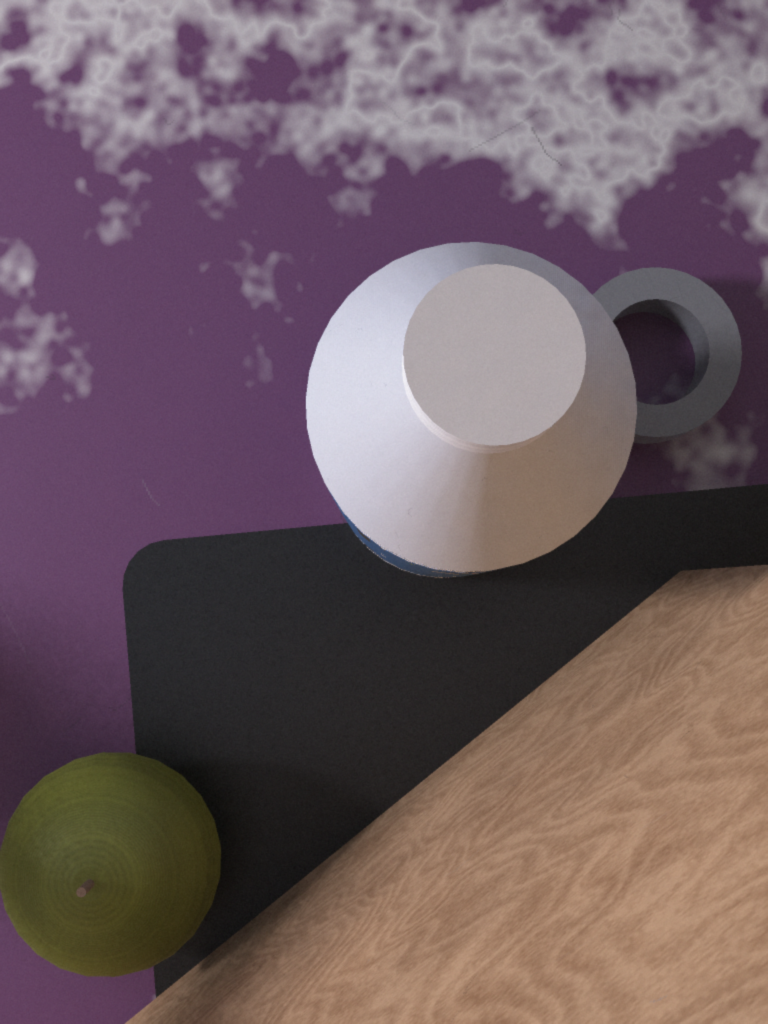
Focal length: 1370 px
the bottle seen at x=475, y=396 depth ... 22.4 centimetres.
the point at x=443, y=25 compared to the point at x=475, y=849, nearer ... The point at x=475, y=849.
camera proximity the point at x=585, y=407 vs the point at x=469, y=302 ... The point at x=469, y=302.
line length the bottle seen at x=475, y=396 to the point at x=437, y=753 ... 21.8 centimetres.
